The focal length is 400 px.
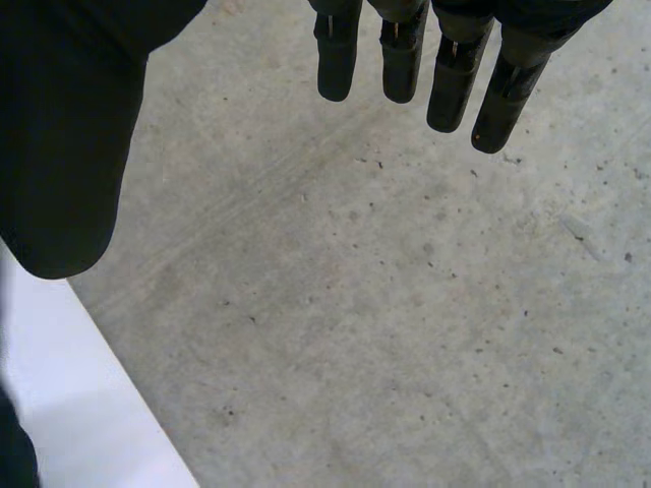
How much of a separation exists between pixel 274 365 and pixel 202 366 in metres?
0.090

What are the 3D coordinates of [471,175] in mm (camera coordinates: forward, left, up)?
(530, -198, 87)

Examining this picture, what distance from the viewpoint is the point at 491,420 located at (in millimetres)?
478

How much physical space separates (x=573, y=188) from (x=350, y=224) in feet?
0.971

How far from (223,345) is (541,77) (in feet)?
1.835

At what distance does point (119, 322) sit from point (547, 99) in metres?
0.646

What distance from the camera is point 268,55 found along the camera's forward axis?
0.573 m

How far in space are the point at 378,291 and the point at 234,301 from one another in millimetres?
185

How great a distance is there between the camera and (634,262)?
502 millimetres

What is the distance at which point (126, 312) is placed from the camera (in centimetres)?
51.9

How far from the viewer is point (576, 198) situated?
519 millimetres

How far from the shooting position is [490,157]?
1.749ft

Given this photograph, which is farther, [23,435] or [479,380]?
[479,380]

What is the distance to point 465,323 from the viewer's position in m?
0.498

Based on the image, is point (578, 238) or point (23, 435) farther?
point (578, 238)

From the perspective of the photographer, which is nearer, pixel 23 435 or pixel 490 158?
pixel 23 435

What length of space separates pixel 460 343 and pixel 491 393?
7.0cm

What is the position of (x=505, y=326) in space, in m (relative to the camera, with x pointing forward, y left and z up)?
(0.496, -0.227, -0.107)

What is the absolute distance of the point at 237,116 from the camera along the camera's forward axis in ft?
1.835

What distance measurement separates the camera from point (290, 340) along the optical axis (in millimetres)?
505

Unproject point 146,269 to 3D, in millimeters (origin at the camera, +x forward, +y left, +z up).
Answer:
(528, 231, -39)
